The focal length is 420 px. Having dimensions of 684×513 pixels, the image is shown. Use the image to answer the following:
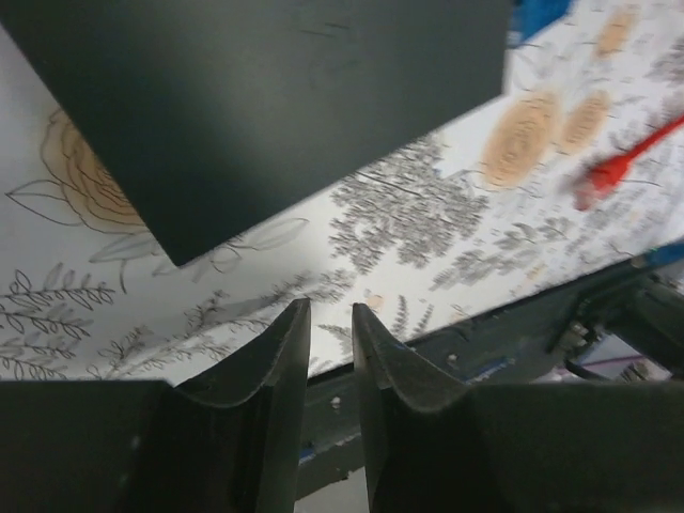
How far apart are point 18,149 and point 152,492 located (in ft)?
0.290

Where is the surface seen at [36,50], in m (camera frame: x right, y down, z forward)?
(-0.043, -0.031, 0.060)

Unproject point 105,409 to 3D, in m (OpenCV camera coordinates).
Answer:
(-0.018, 0.011, 0.032)

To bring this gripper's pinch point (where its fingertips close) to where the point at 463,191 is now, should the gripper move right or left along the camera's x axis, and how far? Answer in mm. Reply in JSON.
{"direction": "right", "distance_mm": 55}

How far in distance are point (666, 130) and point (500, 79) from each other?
0.624 ft

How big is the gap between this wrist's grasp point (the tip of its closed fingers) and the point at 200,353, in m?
0.049

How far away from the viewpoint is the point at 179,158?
0.258 ft

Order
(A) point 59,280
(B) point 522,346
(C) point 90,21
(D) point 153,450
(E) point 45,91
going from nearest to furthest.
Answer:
(D) point 153,450 → (C) point 90,21 → (E) point 45,91 → (A) point 59,280 → (B) point 522,346

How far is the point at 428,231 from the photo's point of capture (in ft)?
0.584

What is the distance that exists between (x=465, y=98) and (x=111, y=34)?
82 millimetres

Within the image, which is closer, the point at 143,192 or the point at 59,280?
the point at 143,192

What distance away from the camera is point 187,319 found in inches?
5.45

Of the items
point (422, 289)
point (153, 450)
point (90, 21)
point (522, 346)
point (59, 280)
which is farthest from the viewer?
point (522, 346)

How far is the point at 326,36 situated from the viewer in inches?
3.16

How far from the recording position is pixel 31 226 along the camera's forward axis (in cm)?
9.8

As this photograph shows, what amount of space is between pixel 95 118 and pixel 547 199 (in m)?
0.209

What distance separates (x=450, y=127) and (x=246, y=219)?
91 millimetres

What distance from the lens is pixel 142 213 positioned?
8.1 cm

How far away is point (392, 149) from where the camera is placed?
10.5 cm

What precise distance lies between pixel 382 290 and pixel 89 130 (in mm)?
137

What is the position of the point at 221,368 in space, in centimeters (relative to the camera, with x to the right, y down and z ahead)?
(-2.3, 2.2, 8.6)

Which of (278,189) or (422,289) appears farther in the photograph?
(422,289)

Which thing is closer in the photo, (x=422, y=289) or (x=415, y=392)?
(x=415, y=392)

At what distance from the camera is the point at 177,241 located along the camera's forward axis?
89 mm

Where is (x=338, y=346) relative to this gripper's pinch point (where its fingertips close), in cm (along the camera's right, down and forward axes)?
(0.4, 2.2, 4.5)

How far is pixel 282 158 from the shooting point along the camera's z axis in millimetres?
90

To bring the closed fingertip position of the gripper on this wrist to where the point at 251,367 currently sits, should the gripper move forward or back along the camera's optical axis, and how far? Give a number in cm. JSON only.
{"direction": "back", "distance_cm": 6.3}
